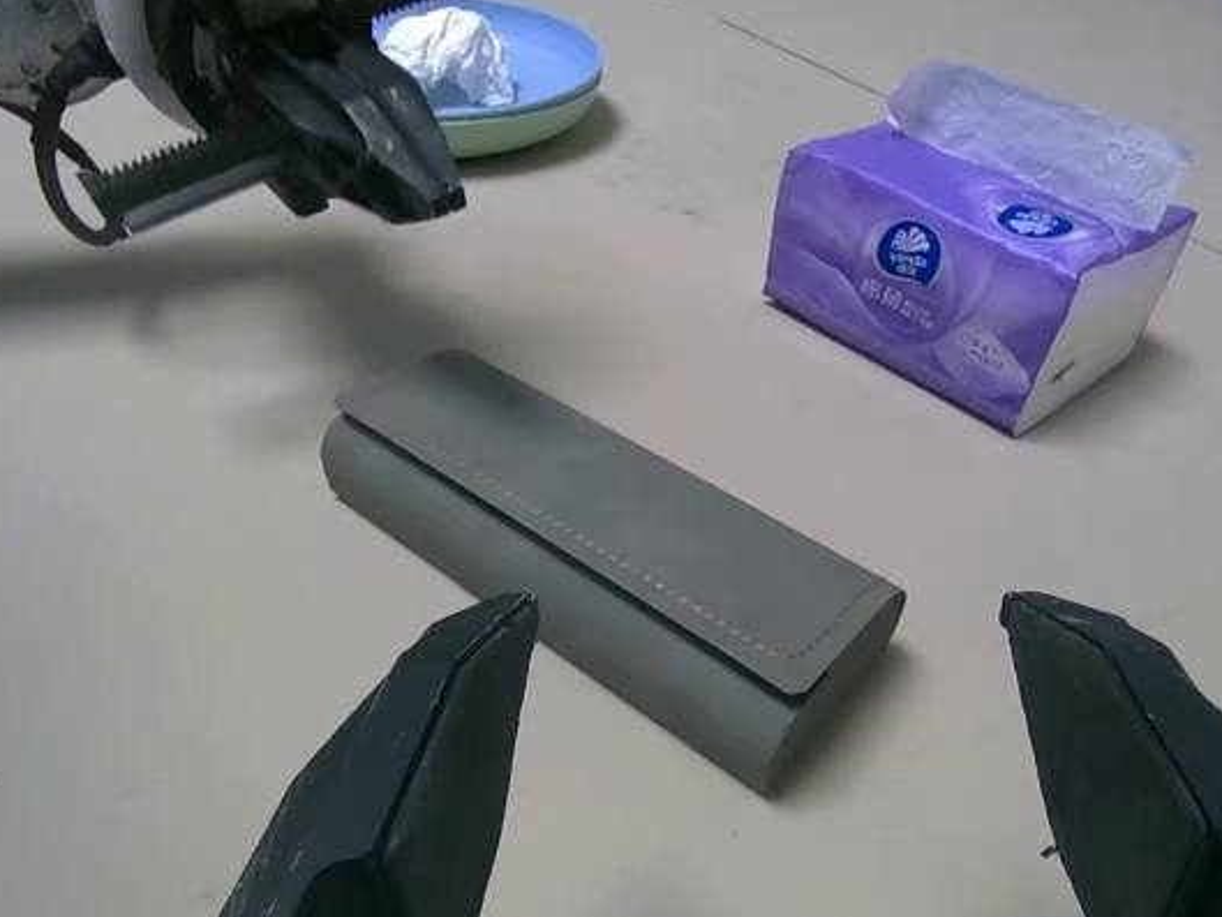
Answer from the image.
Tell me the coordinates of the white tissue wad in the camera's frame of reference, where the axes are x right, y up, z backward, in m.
[0.138, 0.132, -0.303]
